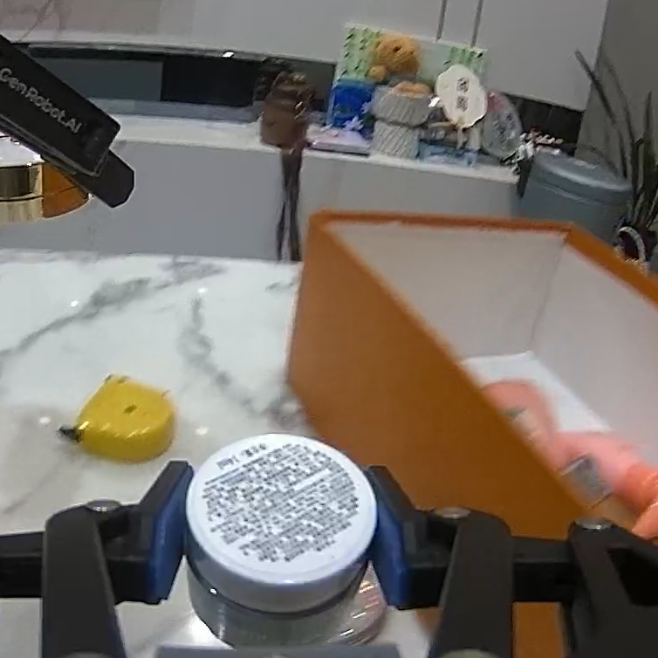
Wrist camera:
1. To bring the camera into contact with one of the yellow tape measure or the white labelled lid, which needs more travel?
The yellow tape measure
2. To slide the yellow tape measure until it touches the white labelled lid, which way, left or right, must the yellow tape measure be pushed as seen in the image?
Right
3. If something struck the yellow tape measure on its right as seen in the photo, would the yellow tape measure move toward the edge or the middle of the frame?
The edge
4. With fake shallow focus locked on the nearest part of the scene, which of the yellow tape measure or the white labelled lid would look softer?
The yellow tape measure
